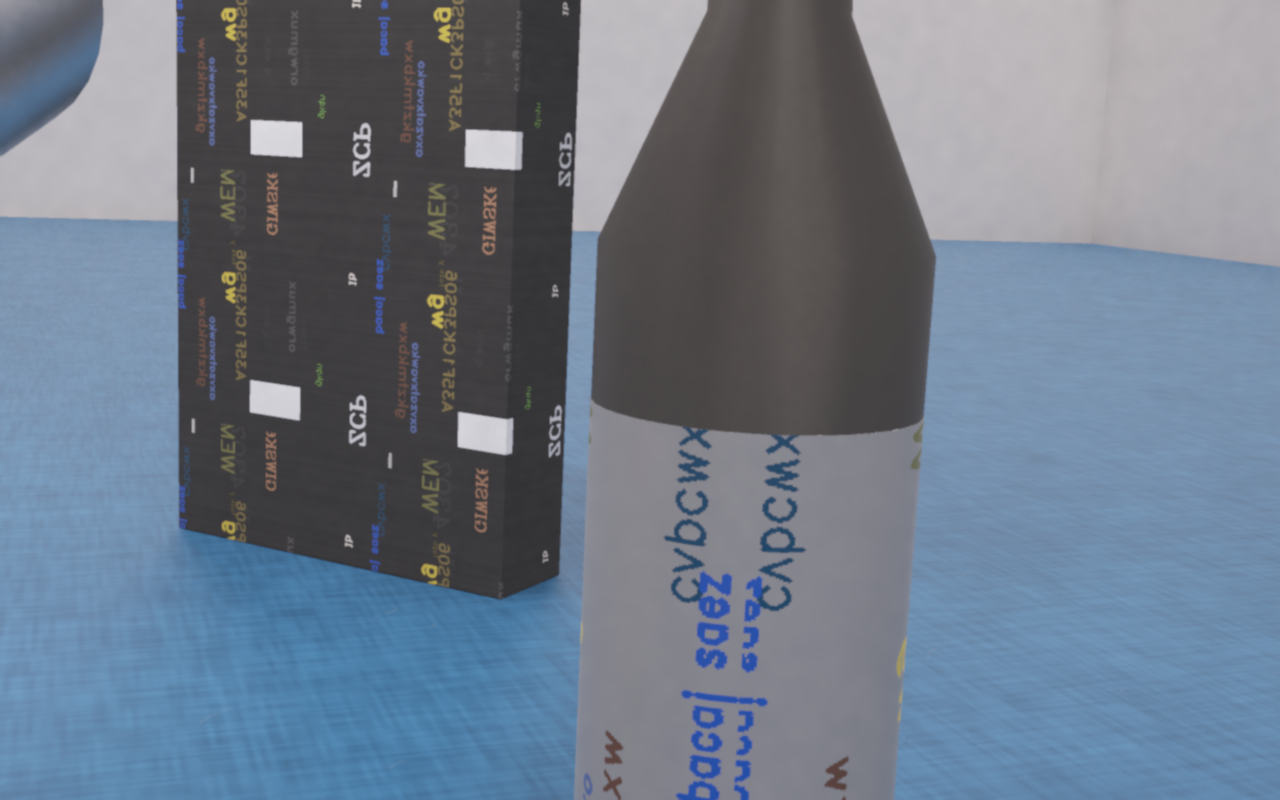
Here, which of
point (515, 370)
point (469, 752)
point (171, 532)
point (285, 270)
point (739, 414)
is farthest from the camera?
point (171, 532)

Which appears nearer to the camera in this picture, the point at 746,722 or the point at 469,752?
the point at 746,722

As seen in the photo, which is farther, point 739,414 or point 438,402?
point 438,402

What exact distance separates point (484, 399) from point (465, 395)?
0.01m

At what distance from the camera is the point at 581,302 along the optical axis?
197.1cm

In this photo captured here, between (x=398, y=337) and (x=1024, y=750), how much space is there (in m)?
0.33

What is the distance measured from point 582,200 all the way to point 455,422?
2.90 metres

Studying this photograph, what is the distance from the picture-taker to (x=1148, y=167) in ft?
12.62

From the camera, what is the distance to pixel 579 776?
1.148 feet

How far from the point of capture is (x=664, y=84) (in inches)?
140.20

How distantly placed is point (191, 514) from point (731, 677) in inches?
20.53

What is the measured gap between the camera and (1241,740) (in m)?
0.56

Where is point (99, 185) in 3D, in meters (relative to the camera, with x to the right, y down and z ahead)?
(-1.135, -0.450, 3.162)

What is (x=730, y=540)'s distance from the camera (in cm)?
31.3

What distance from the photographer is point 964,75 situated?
383.9 cm

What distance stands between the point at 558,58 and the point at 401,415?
0.18 metres

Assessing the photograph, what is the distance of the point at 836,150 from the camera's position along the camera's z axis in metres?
0.31

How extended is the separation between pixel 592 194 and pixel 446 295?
290.0cm

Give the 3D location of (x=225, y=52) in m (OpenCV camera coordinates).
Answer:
(-0.200, -0.167, 0.725)

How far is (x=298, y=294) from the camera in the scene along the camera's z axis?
2.366 ft

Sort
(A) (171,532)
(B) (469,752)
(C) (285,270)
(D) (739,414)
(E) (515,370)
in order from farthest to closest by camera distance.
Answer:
(A) (171,532), (C) (285,270), (E) (515,370), (B) (469,752), (D) (739,414)

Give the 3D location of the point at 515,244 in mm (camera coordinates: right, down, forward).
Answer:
(-55, -68, 660)
